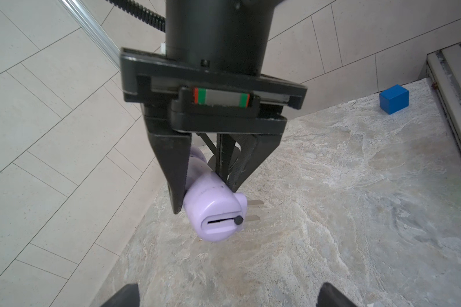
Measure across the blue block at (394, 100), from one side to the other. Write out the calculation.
Physical size ≈ 4.0 cm
Opposite edges: (389, 88), (399, 110)
Apparent size = √((399 - 389)² + (110 - 88)²) = 24 px
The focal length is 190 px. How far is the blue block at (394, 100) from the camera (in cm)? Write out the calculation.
Depth = focal length × physical size / apparent size = 190 × 4.0 / 24 = 31.7 cm
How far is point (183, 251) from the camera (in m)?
0.426
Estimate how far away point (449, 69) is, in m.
0.333
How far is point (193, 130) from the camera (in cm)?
10.2
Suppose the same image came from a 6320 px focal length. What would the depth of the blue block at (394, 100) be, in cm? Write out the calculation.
Depth = focal length × physical size / apparent size = 6320 × 4.0 / 24 = 1053.3 cm
